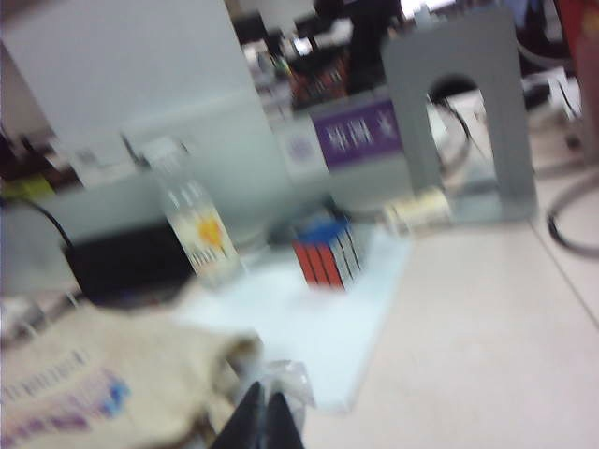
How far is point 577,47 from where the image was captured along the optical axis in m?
0.531

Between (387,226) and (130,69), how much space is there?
56.2 centimetres

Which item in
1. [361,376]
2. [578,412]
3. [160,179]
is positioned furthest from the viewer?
[160,179]

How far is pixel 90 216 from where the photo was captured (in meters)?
0.753

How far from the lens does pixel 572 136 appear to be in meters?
0.686

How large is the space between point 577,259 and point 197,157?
20.42 inches

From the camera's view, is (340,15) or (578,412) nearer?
(578,412)

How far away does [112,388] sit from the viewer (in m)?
0.447

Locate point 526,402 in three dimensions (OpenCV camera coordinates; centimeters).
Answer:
(15.6, 12.6, 30.0)

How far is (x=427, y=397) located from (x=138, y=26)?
2.428 ft

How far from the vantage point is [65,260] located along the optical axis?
0.814m

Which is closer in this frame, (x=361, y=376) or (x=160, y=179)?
(x=361, y=376)

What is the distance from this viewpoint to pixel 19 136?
13.318 ft

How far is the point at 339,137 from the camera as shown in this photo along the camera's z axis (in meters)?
0.602

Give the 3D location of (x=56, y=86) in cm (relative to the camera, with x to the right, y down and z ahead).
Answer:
(-52.2, -28.8, 89.9)

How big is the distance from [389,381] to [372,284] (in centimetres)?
14.8

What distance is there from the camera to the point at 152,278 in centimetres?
72.4

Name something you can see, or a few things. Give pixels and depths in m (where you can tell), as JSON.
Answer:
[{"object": "canvas bag", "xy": [85, 394], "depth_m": 0.452}, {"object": "crumpled clear scrap", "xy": [283, 379]}]
